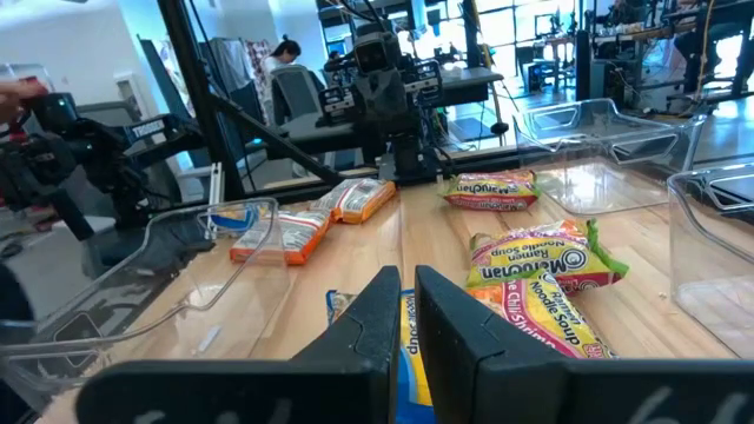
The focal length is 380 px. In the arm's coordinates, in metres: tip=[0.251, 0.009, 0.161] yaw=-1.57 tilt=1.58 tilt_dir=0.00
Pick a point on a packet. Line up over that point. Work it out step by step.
Packet: pixel (559, 247)
Spot straight below the gripper: below the picture
Offset right in the picture: about 0.150 m
Offset up in the picture: about 0.237 m
Picture right, in the arm's axes = (cos(yaw), sin(yaw)) = (cos(-1.57), sin(-1.57)) = (0.001, -1.000)
Picture up, in the arm's axes = (-sin(yaw), cos(yaw)) = (1.000, 0.001)
Move = offset right * picture right + offset up * picture up = 0.150 * (0.001, -1.000) + 0.237 * (1.000, 0.001) = (0.237, -0.150) m
Target = tip + move = (0.251, 0.009) + (0.237, -0.150) = (0.488, -0.141) m
Distance to move = sqrt(0.237^2 + (-0.150)^2) = 0.280 m
Lined up before the move (within 0.02 m)? 0.280 >= 0.02, so no
